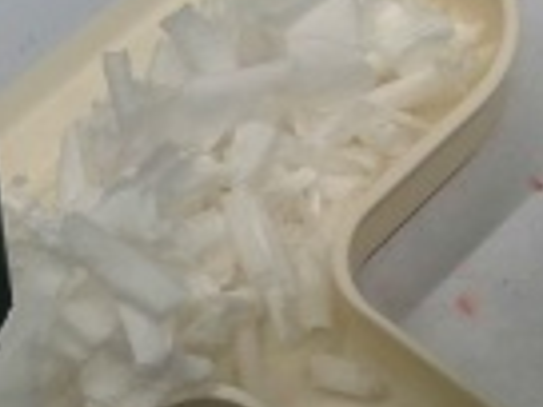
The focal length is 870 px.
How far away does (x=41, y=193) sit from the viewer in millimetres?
190

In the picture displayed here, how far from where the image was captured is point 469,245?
0.162 m

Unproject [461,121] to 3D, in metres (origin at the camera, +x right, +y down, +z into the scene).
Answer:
(0.034, -0.015, 0.157)

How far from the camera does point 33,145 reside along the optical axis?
20.1 cm

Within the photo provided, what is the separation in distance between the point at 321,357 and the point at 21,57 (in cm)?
11.7

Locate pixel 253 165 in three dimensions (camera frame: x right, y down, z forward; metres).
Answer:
(-0.003, -0.007, 0.155)

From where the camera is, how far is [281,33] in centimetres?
16.6

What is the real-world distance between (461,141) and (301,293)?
0.139 feet

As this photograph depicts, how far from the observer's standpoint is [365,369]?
0.497 feet

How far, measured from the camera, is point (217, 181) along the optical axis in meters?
0.151

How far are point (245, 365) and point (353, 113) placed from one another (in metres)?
0.051

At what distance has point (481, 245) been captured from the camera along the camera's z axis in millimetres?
162

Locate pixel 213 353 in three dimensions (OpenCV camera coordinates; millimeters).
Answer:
(-10, 25, 146)

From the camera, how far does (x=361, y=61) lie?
0.164 m

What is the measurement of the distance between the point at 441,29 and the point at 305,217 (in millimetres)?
47

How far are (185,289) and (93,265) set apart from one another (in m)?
0.015

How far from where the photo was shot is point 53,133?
202mm

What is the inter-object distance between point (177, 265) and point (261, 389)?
0.094 ft
